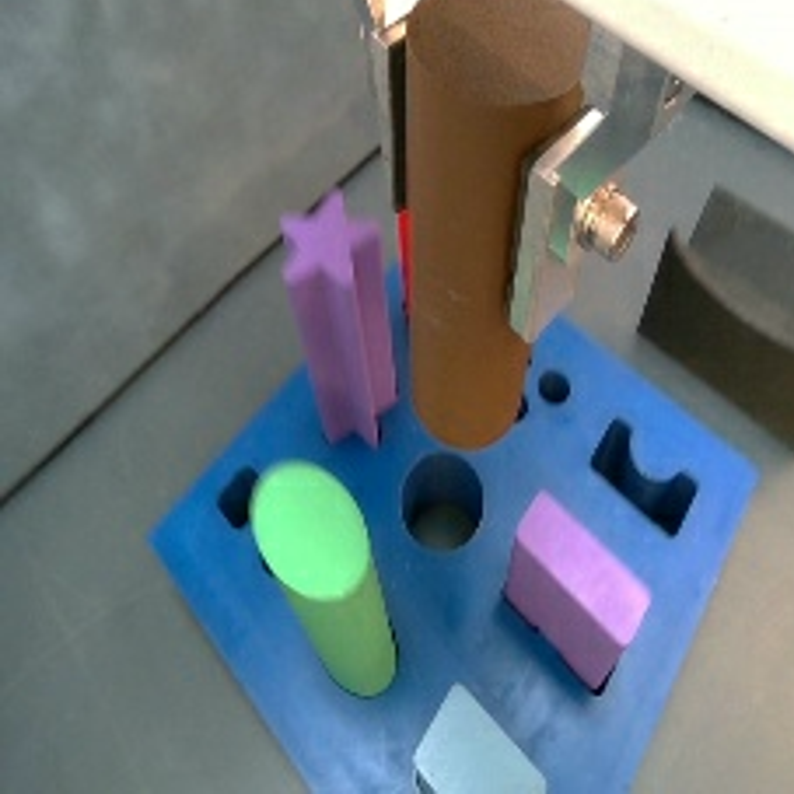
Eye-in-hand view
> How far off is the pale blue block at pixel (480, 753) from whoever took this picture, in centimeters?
18.5 centimeters
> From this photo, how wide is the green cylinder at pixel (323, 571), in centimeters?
2.7 centimeters
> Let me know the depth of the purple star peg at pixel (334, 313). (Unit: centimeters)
23.9 centimeters
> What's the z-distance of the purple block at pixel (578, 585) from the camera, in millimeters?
213 millimeters
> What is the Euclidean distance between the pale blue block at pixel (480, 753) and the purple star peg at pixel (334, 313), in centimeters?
14.1 centimeters
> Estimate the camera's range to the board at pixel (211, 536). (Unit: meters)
0.278 meters
